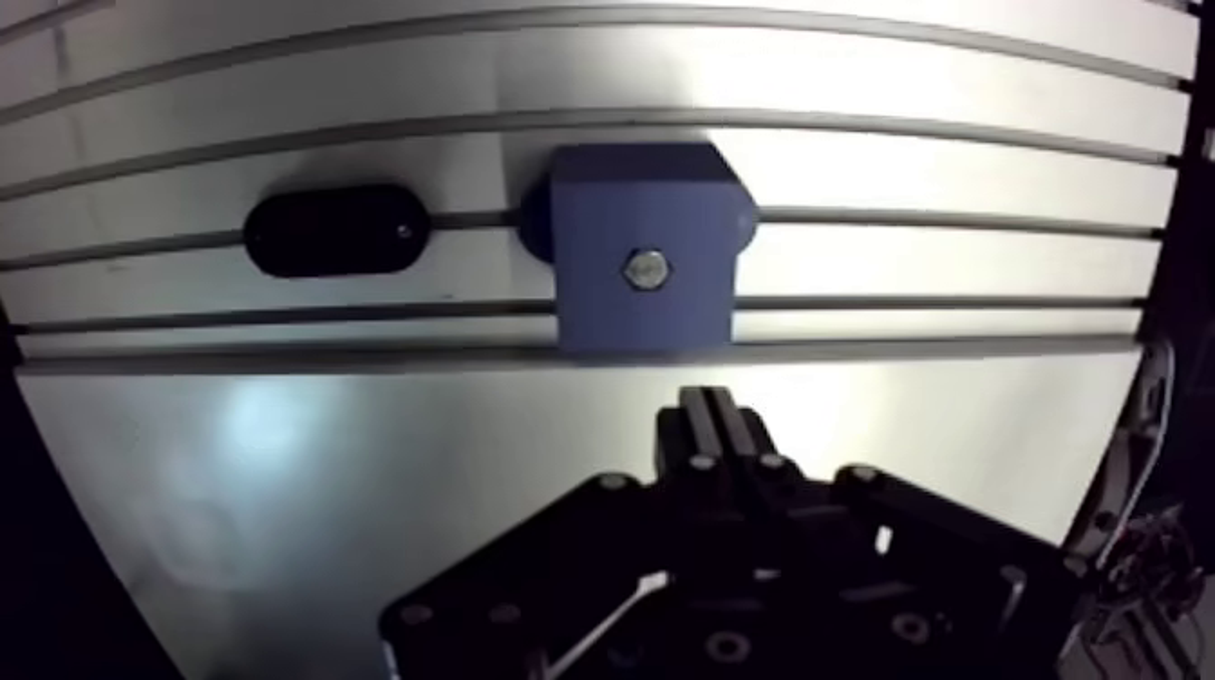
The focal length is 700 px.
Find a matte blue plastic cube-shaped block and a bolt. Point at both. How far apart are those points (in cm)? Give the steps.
Matte blue plastic cube-shaped block: pixel (648, 199), depth ≈ 26.6 cm
Bolt: pixel (648, 268), depth ≈ 27.9 cm
Difference across the image ≈ 2.6 cm
Depth difference = 27.9 − 26.6 = 1.3 cm
Straight-line distance = √(difference across the image² + depth difference²) = √(2.6² + 1.3²) = 2.9 cm
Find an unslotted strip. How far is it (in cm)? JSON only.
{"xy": [807, 261], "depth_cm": 35.0}
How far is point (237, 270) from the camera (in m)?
0.36
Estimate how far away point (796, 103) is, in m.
0.31
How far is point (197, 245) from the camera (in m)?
0.35
